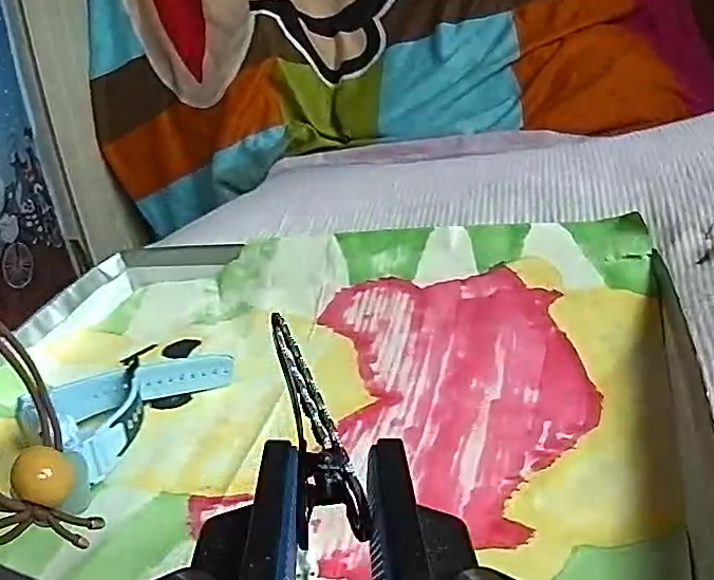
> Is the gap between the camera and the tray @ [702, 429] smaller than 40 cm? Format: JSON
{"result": true}
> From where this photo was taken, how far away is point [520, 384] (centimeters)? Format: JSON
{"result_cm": 29.1}
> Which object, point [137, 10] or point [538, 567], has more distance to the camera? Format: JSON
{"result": "point [137, 10]"}
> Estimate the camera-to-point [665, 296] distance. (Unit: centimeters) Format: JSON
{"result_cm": 29.2}
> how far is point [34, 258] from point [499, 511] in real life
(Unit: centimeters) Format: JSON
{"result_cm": 118.3}
